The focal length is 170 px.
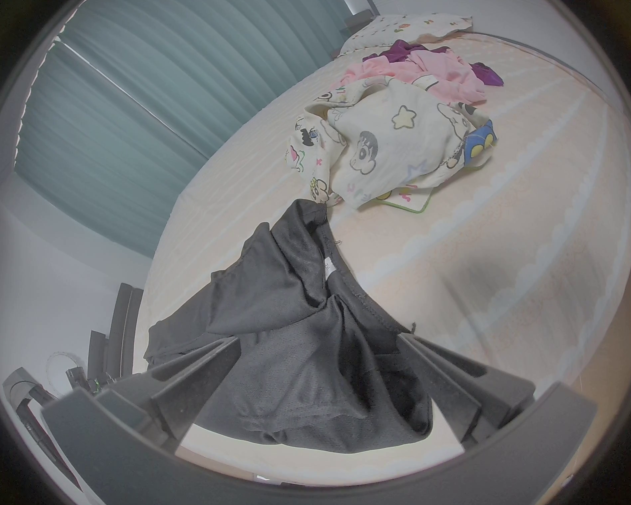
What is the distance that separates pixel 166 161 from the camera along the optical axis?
1.123 m

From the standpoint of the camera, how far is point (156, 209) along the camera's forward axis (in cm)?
141.2

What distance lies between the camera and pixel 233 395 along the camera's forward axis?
0.464 feet

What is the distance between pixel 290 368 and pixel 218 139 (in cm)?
168.6

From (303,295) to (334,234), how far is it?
0.073 m

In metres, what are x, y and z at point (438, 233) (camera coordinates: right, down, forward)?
(0.104, -0.016, 0.128)

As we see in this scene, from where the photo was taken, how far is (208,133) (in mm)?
1106

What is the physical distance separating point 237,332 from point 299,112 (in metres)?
0.573

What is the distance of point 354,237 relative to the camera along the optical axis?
0.169m

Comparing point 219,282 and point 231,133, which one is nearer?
point 219,282

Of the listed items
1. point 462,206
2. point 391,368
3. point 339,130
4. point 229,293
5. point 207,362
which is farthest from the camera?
point 229,293

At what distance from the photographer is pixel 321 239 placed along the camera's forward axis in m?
0.182

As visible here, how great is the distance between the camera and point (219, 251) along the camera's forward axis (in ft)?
0.991

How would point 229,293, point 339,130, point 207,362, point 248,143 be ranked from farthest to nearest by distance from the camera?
point 248,143 → point 229,293 → point 339,130 → point 207,362

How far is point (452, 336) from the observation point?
92 mm

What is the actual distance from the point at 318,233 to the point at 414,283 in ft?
0.352

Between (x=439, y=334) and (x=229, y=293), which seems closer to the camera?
(x=439, y=334)

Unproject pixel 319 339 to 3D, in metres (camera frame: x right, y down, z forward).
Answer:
(0.003, 0.070, 0.130)

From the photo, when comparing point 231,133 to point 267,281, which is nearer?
point 267,281

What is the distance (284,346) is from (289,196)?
0.662 ft

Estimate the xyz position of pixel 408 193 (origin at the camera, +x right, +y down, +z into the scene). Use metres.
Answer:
(0.088, -0.056, 0.148)

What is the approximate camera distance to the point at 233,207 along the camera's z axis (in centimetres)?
34.8

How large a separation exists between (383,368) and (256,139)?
0.675 metres
